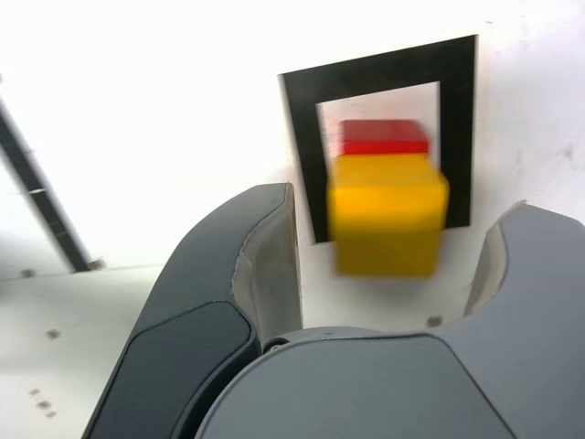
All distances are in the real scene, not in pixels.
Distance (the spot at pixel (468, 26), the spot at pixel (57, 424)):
51.0 centimetres.
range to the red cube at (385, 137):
17.1 centimetres.
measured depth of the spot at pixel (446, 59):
17.6 centimetres.
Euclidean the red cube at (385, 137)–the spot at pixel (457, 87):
5.0 centimetres.
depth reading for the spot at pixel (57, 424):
38.5 centimetres.
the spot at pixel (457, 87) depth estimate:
18.1 centimetres.
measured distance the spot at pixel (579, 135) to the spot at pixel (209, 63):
19.9 centimetres.
